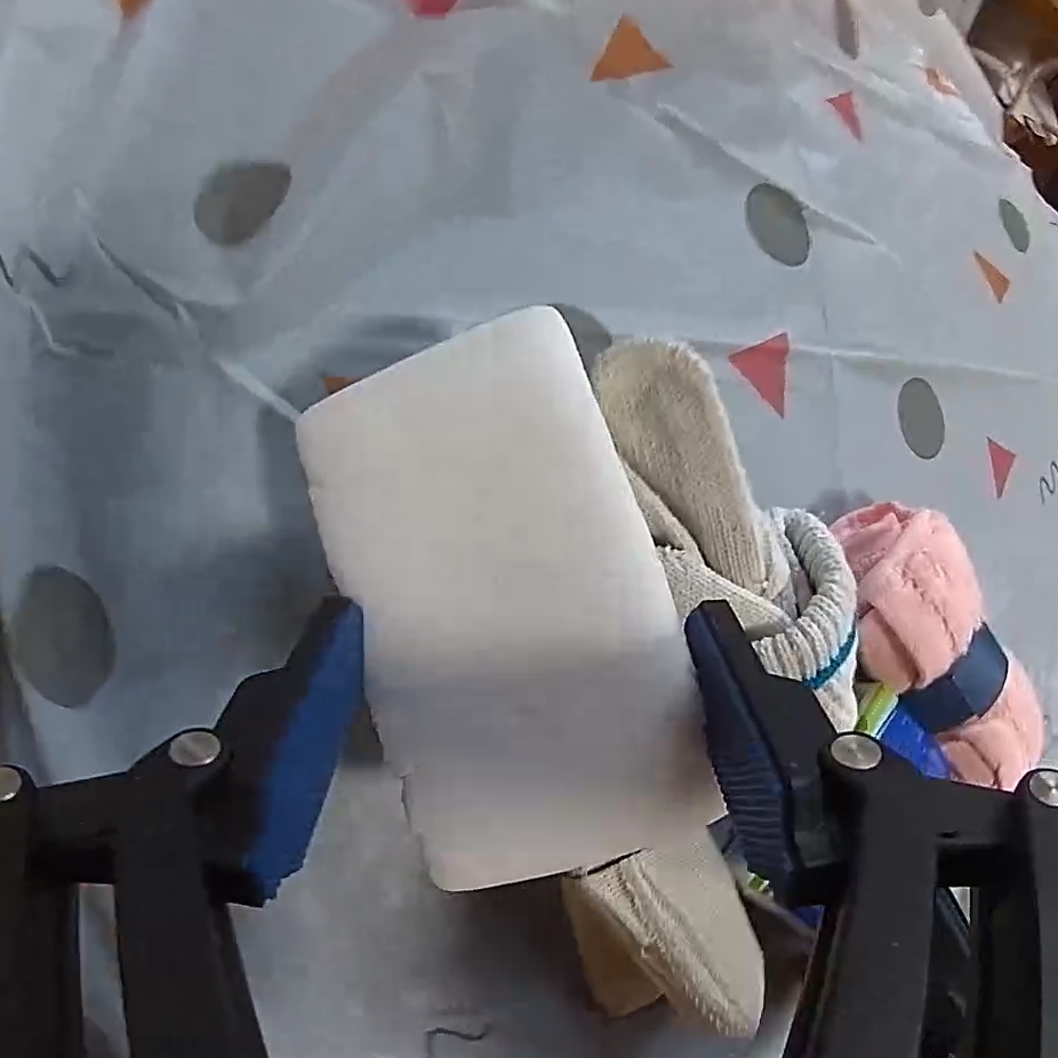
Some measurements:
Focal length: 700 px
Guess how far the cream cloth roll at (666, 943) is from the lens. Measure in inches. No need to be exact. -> About 5in
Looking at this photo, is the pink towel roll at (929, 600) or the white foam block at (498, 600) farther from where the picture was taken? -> The pink towel roll
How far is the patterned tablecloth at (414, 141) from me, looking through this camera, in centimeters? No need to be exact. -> About 17cm
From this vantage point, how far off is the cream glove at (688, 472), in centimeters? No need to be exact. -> About 15cm
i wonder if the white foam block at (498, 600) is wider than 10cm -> Nope
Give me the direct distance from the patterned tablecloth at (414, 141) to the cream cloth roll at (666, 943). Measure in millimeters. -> About 212mm
